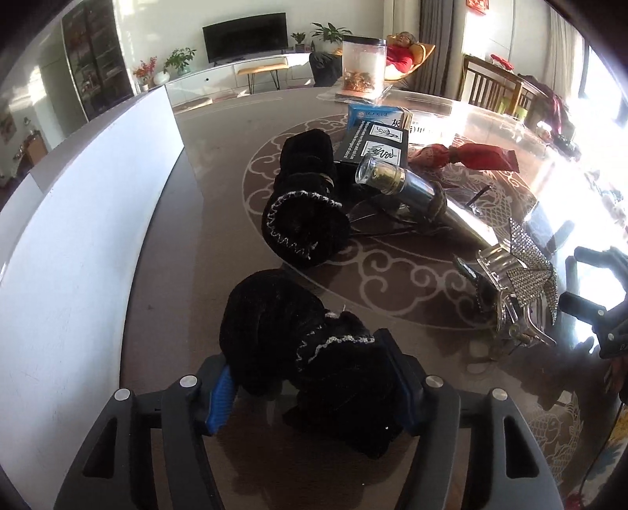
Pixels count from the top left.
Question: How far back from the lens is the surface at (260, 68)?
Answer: The surface at (260, 68) sits about 65.8 inches away.

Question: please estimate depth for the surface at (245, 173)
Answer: Its depth is about 8.4 inches.

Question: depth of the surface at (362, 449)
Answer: I'd estimate 3.0 inches.

